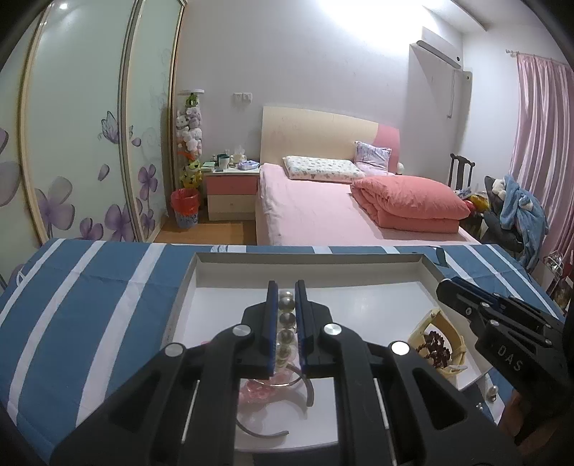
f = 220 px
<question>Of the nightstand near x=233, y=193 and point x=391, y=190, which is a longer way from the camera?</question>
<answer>nightstand near x=233, y=193</answer>
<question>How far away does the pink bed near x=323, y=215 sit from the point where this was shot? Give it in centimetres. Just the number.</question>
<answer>119.5</answer>
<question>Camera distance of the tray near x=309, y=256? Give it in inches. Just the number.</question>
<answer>10.6</answer>
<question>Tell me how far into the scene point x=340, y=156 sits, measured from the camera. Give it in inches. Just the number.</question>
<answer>80.4</answer>
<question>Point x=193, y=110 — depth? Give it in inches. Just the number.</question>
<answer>60.5</answer>
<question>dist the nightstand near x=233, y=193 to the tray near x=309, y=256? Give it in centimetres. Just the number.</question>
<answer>165.9</answer>
